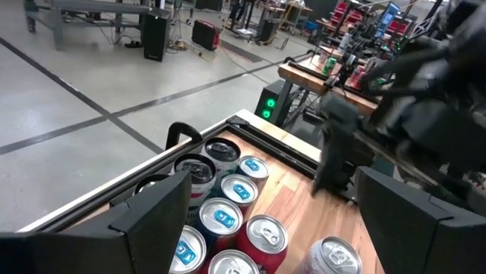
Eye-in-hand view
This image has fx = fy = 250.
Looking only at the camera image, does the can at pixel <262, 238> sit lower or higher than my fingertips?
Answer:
Lower.
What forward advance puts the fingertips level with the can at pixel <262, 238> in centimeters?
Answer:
14.1 cm.
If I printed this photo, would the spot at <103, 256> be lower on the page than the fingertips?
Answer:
Yes.
